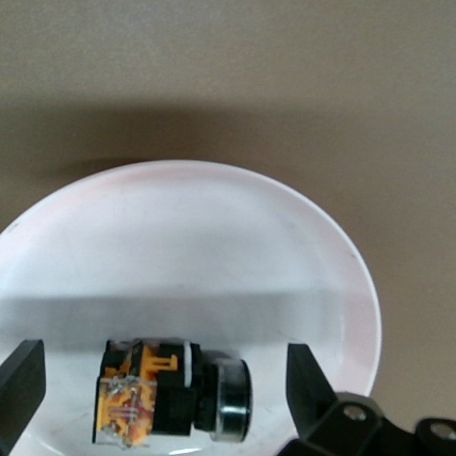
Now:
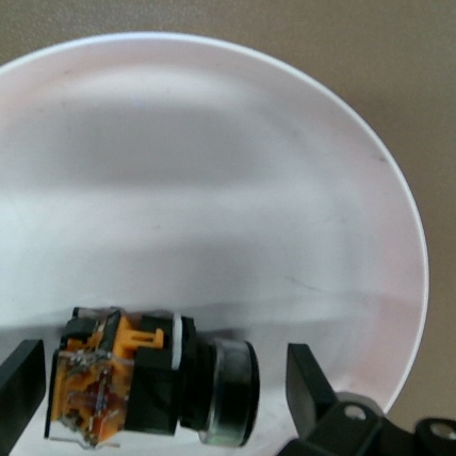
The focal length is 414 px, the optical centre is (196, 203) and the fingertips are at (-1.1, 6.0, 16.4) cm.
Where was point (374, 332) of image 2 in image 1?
[340, 370]
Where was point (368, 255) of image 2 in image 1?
[337, 315]
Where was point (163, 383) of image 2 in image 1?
[179, 397]
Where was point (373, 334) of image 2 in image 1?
[339, 371]
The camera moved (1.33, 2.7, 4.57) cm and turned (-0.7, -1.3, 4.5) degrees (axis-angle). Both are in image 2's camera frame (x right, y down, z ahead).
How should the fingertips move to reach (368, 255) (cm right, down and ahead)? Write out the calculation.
Same point in image 1: (337, 315)
Lens distortion: small
With the camera's turn undone = (337, 315) rotated by (0.7, 1.3, -4.5) degrees = (355, 299)
Disparity in y = 299 - 255 = 44 px
Pixels from centre = 299 - 203 = 96 px
Depth = (focal length * move down - pixels from centre * move ahead) / disparity = (414 * 2.7 - 96 * 4.57) / 44 = (1117.8 - 438.72) / 44 = 679.08 / 44 = 15.4 cm
Right of the camera = (x - centre x) * depth / focal length = (368 - 196) * 15.4 / 414 = 6.4 cm
Down from the camera = (y - centre y) * depth / focal length = (255 - 203) * 15.4 / 414 = 1.9 cm
From the fingertips = (right, down, depth) - fingertips = (6.4, 1.9, 15.4) - (-1.1, 6.0, 16.4) = (7.5, -4.1, -1.0) cm
Would closing now pinch that exact spot? no
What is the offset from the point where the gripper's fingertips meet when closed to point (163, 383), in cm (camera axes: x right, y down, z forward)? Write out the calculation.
Same point in image 1: (179, 397)
Lens distortion: small
With the camera's turn undone = (179, 397) rotated by (0.7, 1.3, -4.5) degrees = (203, 391)
Disparity in x = 203 - 163 = 40 px
Pixels from centre = 203 - 196 = 7 px
Depth = (focal length * move right - pixels from centre * move ahead) / disparity = (414 * 1.33 - 7 * 4.57) / 40 = (550.62 - 31.99) / 40 = 518.63 / 40 = 13.0 cm
Right of the camera = (x - centre x) * depth / focal length = (163 - 196) * 13.0 / 414 = -1.0 cm
Down from the camera = (y - centre y) * depth / focal length = (383 - 203) * 13.0 / 414 = 5.7 cm
From the fingertips = (right, down, depth) - fingertips = (-1.0, 5.7, 13.0) - (-1.1, 6.0, 16.4) = (0.1, -0.3, -3.4) cm
Would closing now pinch that exact spot? maybe
